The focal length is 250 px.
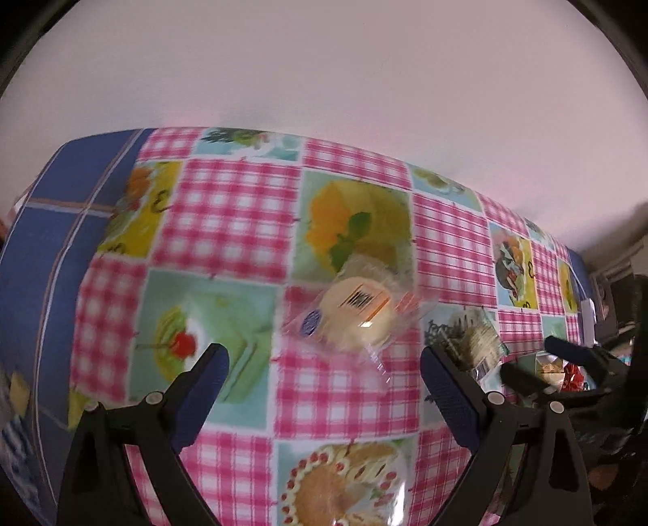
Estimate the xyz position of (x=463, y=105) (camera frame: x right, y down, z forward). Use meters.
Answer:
(0.154, -0.189, 0.192)

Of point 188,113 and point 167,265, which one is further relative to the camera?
point 188,113

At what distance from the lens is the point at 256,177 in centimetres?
22.9

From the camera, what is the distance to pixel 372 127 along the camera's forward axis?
240 millimetres

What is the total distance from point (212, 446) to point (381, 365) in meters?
0.152

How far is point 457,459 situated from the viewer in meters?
0.172

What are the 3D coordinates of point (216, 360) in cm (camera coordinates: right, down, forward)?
(-4.6, 3.6, 9.7)

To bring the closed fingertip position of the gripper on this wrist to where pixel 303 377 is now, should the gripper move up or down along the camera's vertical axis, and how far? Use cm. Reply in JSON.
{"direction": "down", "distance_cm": 4.2}

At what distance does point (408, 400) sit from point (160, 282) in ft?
0.770

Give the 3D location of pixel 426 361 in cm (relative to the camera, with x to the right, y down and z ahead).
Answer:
(4.8, 3.9, 10.4)

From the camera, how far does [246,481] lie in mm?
136

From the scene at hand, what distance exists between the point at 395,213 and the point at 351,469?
0.247 metres

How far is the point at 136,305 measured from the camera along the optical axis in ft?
0.541

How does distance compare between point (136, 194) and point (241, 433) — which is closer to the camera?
point (241, 433)

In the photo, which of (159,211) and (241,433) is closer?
(241,433)

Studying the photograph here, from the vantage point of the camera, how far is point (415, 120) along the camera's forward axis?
0.224m

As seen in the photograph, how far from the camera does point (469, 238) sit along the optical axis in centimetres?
26.7

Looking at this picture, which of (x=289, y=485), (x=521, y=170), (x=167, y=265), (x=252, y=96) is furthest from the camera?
(x=521, y=170)

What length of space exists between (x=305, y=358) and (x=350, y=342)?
4.7 cm

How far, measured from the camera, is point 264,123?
0.793ft

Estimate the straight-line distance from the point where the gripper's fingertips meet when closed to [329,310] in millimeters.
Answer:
36

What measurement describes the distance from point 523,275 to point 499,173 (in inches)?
6.01

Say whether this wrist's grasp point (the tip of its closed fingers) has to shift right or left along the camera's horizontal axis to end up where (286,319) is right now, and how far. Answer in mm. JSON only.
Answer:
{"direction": "left", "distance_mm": 28}

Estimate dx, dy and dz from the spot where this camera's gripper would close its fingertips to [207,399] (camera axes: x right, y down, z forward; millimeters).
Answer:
(-45, 14, -48)

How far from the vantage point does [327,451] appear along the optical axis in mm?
160

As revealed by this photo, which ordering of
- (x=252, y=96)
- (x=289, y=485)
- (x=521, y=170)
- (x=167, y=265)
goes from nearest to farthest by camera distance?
1. (x=289, y=485)
2. (x=167, y=265)
3. (x=252, y=96)
4. (x=521, y=170)

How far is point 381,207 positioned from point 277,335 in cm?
16.3
